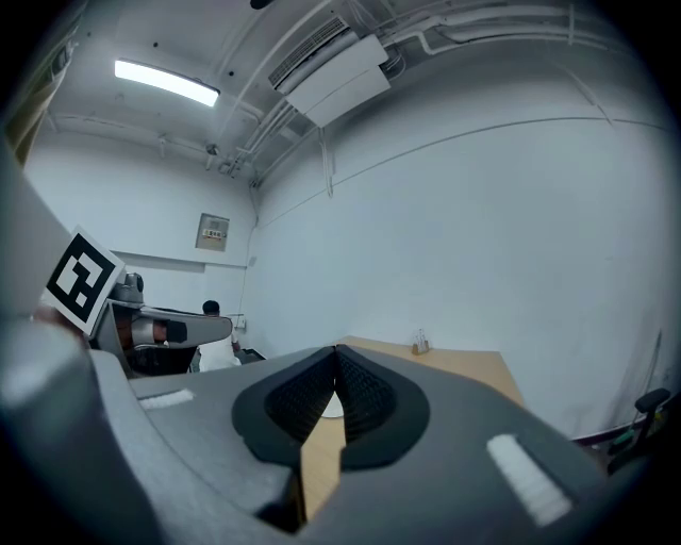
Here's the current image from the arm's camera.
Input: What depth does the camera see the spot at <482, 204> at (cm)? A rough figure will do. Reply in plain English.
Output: It's roughly 67 cm from the lens.
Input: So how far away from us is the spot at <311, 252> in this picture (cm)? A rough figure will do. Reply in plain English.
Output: I'd say 148 cm.
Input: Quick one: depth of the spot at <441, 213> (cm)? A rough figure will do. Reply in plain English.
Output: It's about 82 cm away.
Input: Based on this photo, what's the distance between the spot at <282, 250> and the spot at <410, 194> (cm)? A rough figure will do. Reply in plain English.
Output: 143 cm
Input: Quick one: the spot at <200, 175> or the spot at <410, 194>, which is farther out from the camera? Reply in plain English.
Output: It's the spot at <200, 175>.
